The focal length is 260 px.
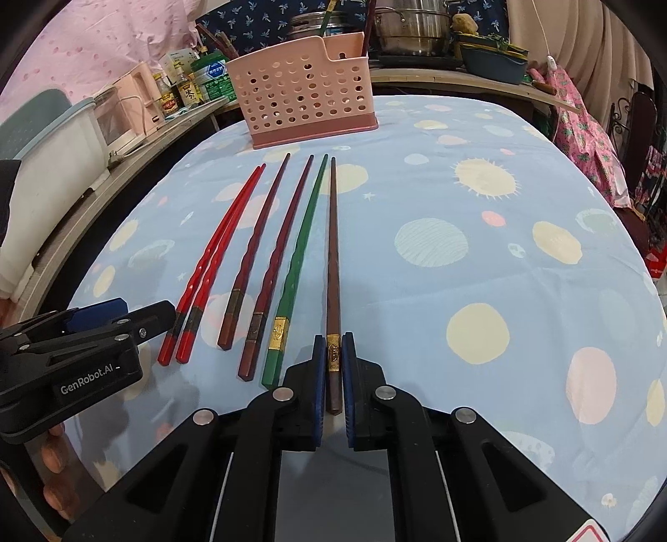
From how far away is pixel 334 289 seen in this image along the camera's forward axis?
0.492 ft

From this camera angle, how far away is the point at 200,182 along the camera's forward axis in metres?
0.304

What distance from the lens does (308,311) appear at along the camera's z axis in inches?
5.78

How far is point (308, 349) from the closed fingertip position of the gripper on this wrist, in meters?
0.015

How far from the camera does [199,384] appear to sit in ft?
0.421

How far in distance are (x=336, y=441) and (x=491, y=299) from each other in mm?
110

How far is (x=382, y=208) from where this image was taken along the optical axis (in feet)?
0.626

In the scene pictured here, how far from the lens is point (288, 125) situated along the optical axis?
1.002ft

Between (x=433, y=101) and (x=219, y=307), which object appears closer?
(x=219, y=307)

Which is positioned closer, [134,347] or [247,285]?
[134,347]

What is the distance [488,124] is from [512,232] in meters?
0.262

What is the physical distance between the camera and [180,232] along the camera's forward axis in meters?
0.234

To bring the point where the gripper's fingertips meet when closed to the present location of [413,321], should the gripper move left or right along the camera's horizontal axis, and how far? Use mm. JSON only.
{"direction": "right", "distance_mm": 40}

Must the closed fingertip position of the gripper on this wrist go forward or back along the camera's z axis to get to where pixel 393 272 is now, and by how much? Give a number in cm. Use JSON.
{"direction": "forward", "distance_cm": 2.3}

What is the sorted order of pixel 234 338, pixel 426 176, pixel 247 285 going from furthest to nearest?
pixel 426 176 → pixel 247 285 → pixel 234 338

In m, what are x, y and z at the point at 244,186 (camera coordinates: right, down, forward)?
(-0.099, -0.102, 0.256)

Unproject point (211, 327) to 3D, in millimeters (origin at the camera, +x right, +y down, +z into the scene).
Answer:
(-80, 31, 152)

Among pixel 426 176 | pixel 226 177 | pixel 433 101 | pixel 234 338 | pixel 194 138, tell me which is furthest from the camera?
pixel 194 138

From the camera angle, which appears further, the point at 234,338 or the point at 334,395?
the point at 234,338

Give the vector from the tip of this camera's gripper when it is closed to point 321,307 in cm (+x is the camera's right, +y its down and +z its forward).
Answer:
(-0.9, -2.1, 1.8)

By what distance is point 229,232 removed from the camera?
207 millimetres

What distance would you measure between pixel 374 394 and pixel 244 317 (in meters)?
0.104

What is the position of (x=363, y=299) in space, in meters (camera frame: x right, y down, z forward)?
(0.016, 0.011, 0.145)

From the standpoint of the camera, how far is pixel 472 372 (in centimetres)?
10.6

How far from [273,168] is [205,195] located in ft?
0.294
